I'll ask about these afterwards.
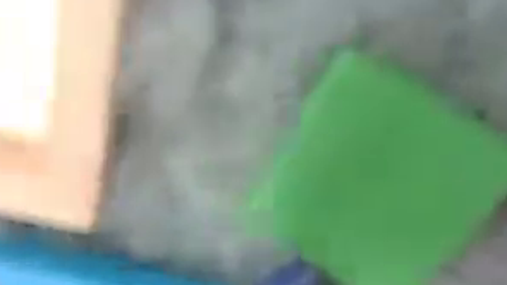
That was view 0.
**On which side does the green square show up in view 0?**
right

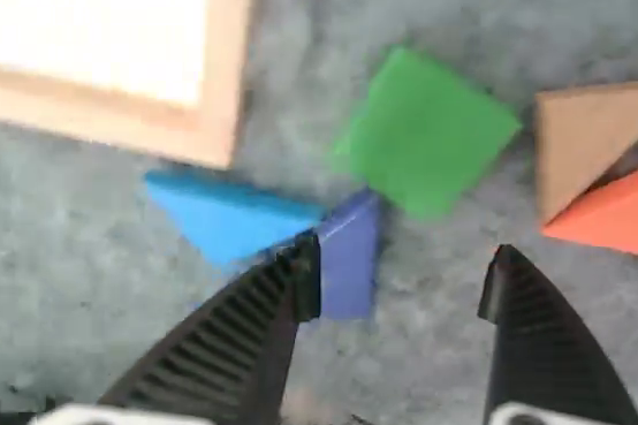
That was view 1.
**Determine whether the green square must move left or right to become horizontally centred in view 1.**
left

